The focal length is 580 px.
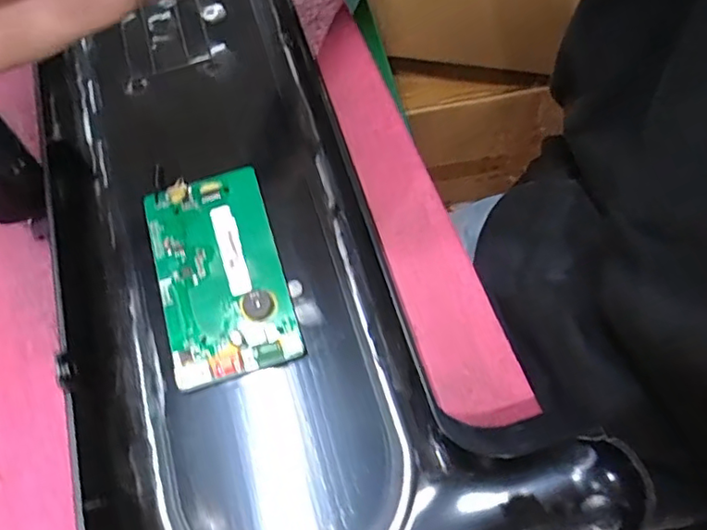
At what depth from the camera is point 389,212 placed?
30.7 cm

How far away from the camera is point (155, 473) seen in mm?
260

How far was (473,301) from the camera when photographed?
28.7 centimetres

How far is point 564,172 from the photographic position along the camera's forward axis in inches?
19.22

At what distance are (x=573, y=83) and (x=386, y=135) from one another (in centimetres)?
14.8

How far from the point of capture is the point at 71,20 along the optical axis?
0.23 metres

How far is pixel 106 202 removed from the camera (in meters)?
0.31

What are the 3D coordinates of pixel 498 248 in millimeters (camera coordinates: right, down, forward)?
(126, -14, 508)

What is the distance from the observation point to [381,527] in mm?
243

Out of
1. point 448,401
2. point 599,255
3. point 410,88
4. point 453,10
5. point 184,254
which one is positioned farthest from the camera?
point 410,88

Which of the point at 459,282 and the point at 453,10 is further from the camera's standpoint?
the point at 453,10

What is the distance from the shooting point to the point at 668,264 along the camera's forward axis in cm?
34.6

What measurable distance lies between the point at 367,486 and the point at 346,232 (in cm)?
12.2

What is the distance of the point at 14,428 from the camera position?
10.70 inches

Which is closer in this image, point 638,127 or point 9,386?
point 9,386

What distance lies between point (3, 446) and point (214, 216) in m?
0.14

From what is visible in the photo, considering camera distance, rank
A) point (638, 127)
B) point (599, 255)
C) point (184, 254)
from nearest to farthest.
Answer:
point (184, 254), point (638, 127), point (599, 255)

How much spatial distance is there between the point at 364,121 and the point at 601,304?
8.18 inches

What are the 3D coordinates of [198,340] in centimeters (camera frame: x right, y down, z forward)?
(-7.3, 3.6, 27.6)

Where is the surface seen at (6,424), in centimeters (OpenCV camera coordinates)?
(-16.2, 7.5, 27.3)

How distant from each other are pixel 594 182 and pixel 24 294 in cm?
37.1

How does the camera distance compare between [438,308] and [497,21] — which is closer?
[438,308]

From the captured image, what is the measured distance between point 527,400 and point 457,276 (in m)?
0.07
